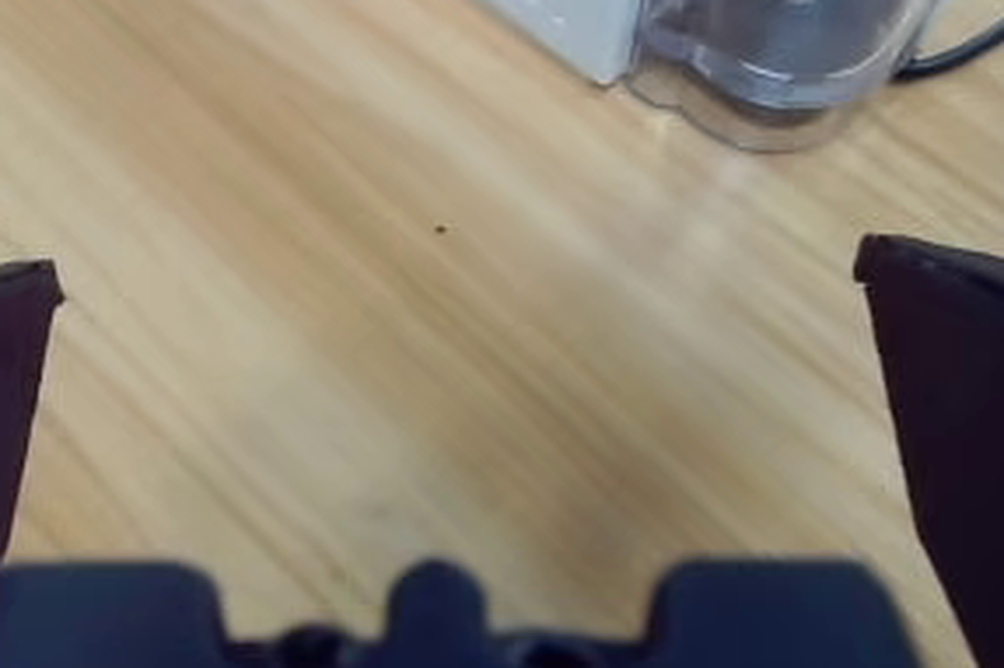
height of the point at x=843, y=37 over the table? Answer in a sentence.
It's 51 mm up.
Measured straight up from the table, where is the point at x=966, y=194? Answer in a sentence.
It's 0 mm up.
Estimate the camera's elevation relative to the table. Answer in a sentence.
The camera is at 290 mm.
